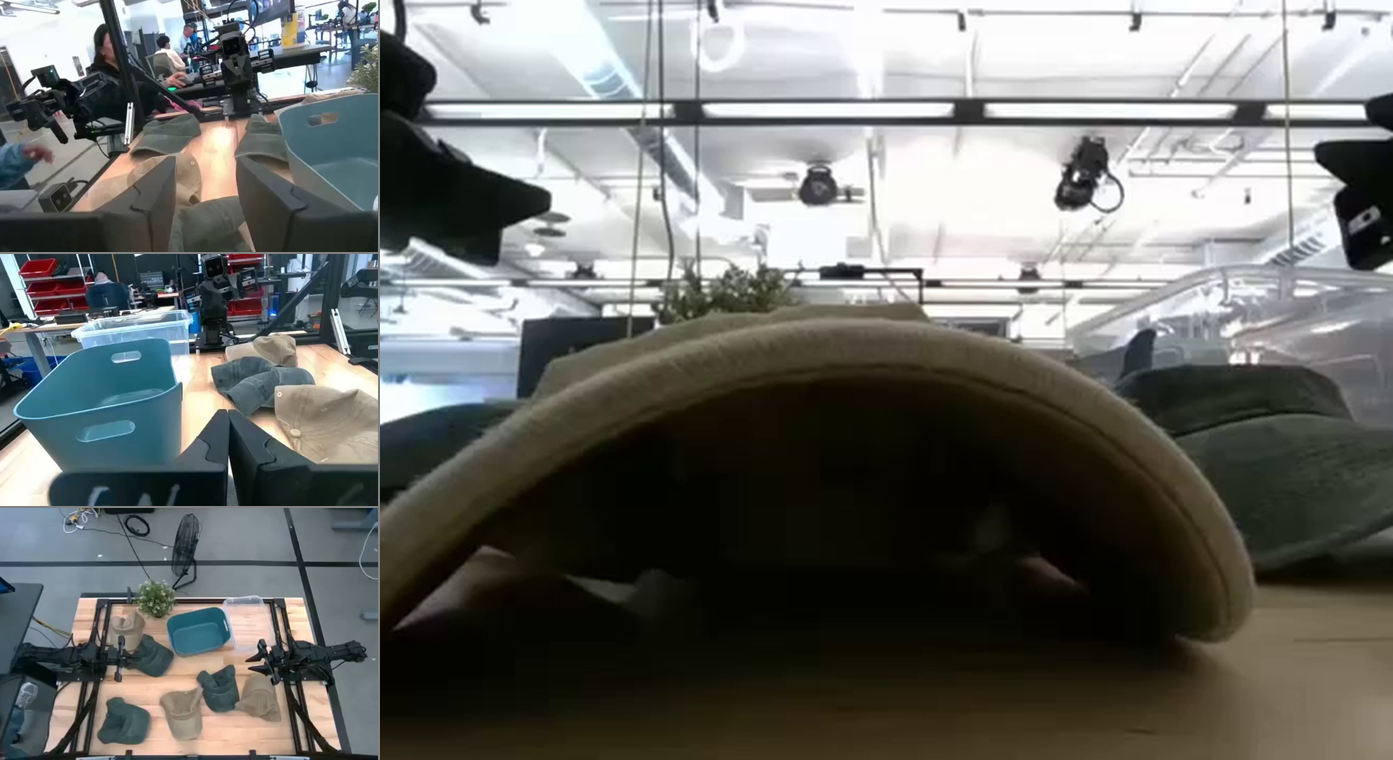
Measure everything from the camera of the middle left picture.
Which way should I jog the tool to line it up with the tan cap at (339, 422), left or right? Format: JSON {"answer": "right"}
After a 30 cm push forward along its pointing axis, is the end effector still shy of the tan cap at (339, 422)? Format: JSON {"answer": false}
